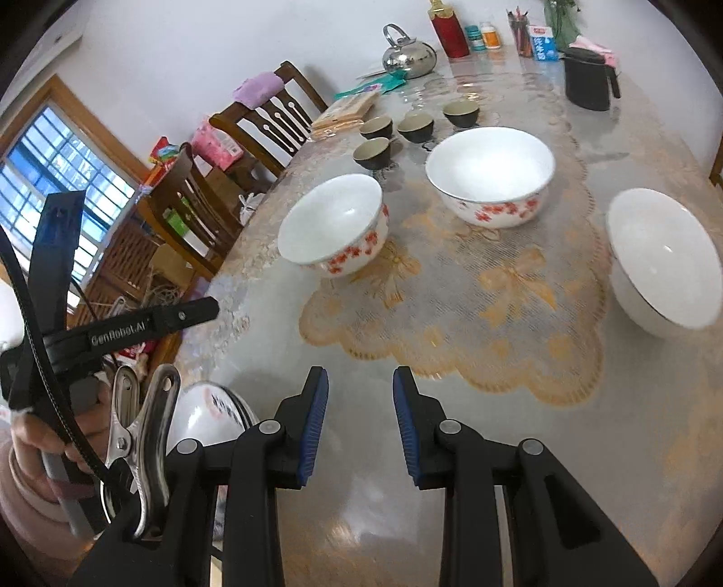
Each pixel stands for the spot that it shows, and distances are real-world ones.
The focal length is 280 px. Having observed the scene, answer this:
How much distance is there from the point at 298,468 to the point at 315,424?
0.02 metres

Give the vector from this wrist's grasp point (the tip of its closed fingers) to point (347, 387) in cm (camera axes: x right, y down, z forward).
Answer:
(-1.4, 3.9, 11.5)

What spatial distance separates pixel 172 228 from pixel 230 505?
0.81 metres

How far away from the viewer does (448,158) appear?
25.4 centimetres

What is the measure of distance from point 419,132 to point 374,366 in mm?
335

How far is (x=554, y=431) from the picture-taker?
0.494 feet

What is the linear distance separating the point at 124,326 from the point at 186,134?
200.8 cm

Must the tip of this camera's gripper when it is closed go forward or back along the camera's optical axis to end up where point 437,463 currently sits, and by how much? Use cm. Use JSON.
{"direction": "back", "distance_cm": 6.3}

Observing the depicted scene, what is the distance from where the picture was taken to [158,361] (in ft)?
4.29

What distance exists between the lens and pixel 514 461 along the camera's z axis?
6.3 cm

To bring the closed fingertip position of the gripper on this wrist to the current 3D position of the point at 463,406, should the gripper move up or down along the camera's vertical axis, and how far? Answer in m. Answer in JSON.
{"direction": "down", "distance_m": 0.042}

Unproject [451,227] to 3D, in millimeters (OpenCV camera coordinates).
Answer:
(94, -80, 277)

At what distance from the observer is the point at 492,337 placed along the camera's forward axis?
20.7 cm

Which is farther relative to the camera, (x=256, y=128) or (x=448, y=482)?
(x=256, y=128)

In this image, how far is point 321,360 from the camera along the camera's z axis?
0.27 m

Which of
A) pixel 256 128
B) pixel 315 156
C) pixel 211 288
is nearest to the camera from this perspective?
pixel 211 288

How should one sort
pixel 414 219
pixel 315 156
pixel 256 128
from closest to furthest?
1. pixel 414 219
2. pixel 315 156
3. pixel 256 128

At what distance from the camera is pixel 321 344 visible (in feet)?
0.92

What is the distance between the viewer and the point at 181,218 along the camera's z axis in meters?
0.68

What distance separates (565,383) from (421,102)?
55.9 centimetres

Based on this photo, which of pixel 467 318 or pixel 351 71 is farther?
pixel 351 71

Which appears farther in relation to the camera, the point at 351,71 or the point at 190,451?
the point at 351,71

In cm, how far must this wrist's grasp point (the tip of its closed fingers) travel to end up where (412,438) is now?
5.4

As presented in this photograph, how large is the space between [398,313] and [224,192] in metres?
1.75

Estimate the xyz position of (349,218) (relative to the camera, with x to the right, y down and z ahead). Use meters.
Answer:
(-0.016, -0.099, 0.315)

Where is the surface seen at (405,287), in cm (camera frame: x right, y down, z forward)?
(4.2, -1.5, 26.7)

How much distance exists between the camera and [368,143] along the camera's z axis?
1.241 feet
